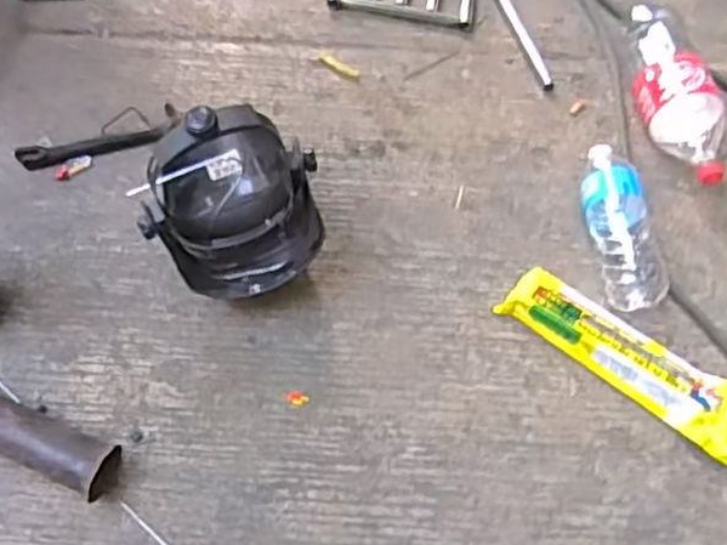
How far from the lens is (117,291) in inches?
40.03

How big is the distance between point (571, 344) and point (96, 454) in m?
0.604

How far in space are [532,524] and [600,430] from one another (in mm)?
161

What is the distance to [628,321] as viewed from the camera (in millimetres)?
1104

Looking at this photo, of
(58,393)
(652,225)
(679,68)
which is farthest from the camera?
(679,68)

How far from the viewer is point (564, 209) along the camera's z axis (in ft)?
3.784

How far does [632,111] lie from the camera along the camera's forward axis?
51.42 inches

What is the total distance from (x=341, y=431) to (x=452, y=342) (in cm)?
19.5

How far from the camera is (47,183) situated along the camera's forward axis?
1.102 meters

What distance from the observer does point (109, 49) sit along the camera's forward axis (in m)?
1.261

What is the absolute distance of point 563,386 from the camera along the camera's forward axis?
1043 mm

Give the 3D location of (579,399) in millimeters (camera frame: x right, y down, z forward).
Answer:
(263, 161, 1034)

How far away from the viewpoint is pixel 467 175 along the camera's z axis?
118.2 centimetres

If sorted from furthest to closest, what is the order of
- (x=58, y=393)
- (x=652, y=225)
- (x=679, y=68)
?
(x=679, y=68) > (x=652, y=225) > (x=58, y=393)

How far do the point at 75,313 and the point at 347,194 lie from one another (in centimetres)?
41.7

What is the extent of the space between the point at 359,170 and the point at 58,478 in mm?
605

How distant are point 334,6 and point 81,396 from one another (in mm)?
816

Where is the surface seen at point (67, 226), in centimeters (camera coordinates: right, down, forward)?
(-40.5, -6.2, 106.8)

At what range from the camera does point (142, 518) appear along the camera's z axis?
2.709 ft

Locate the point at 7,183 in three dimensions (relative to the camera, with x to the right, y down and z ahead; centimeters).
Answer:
(-49.8, -12.3, 108.9)

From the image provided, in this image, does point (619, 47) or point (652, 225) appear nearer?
point (652, 225)

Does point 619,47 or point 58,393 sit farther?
point 619,47

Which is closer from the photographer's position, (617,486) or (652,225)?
(617,486)
